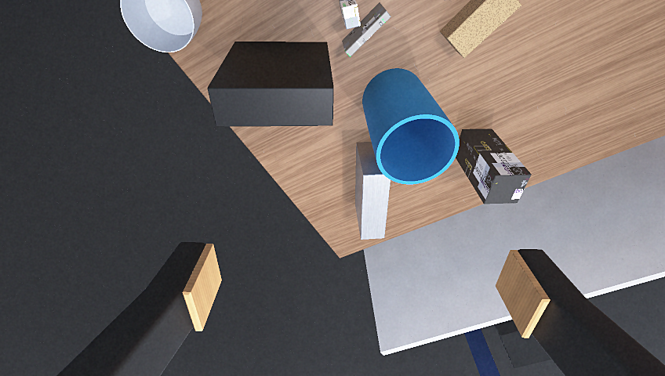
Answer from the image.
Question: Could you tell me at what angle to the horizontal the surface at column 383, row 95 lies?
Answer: 89 deg

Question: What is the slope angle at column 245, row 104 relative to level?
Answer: 0 deg

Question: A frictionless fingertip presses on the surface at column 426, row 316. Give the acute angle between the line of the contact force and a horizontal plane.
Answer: 0 deg

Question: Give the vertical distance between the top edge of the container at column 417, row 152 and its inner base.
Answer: 5.7 inches

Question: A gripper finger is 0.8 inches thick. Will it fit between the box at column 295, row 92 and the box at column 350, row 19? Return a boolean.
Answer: true

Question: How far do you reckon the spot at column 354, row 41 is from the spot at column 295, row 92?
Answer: 5.1 inches

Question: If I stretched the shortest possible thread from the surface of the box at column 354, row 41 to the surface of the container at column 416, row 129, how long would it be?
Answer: 2.4 inches

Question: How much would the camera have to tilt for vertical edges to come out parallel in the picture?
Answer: 50 deg

